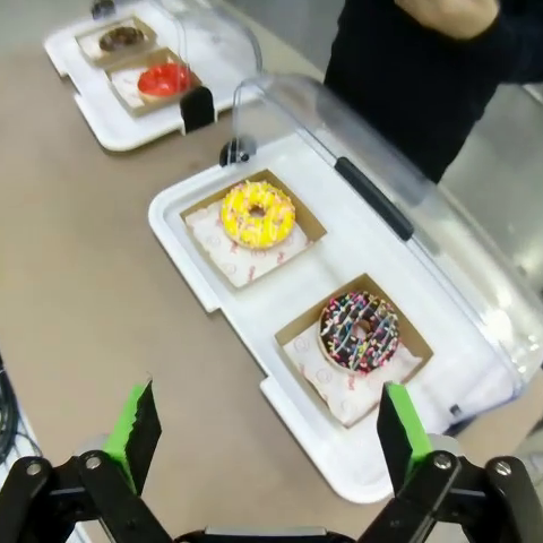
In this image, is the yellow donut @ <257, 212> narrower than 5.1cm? No
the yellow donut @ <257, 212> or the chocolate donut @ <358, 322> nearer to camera chocolate donut
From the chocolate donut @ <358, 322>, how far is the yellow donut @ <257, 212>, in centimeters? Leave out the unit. 19.6
